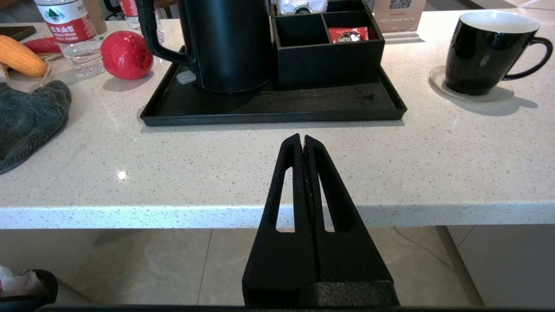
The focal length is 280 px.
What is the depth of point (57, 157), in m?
0.35
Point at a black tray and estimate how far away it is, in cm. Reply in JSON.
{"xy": [278, 108], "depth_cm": 41.0}
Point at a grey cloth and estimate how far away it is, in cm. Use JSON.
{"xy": [26, 117], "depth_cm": 37.5}
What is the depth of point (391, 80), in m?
0.46
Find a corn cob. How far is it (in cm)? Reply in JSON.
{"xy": [20, 56], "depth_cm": 48.7}
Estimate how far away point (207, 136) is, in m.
0.37
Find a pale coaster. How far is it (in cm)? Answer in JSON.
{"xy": [438, 80], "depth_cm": 45.2}
